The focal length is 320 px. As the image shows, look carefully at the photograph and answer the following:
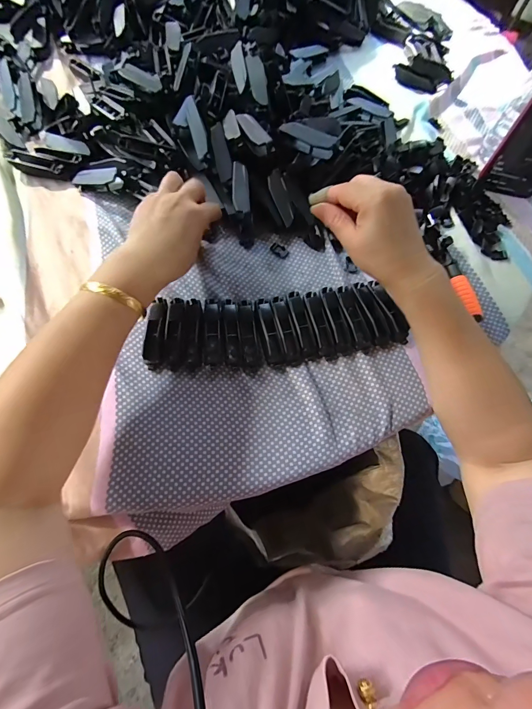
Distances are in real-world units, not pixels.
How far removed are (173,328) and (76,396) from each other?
11.7cm

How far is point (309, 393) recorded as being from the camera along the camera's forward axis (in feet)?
1.049

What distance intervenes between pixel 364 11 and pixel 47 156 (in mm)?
562

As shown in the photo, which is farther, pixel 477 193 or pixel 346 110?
pixel 346 110

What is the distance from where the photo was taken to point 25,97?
433 millimetres

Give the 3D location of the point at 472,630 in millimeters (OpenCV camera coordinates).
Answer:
(140, 188, 221)

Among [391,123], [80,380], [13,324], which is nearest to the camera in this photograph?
[80,380]

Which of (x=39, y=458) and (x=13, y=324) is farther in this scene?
(x=13, y=324)

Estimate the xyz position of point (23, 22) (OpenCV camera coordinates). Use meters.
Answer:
(-0.373, -0.509, 0.496)

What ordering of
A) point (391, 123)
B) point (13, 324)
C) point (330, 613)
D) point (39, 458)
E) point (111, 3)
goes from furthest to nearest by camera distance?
point (111, 3) > point (391, 123) > point (13, 324) > point (330, 613) > point (39, 458)

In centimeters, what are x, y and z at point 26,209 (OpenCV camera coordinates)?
(-29.1, -17.6, 39.2)

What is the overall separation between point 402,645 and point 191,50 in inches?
25.11

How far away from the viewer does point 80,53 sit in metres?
0.511

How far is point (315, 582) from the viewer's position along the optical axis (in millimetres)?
322

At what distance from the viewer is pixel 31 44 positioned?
0.487m

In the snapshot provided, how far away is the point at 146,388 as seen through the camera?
32.0 cm

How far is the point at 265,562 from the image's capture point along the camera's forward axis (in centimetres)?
46.9

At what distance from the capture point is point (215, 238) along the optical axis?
1.270 ft

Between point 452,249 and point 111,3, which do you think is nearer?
point 452,249

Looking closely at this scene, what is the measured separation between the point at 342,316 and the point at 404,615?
0.852 feet

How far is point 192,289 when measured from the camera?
0.359m

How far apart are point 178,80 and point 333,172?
0.751ft

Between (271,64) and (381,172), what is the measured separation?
7.09 inches
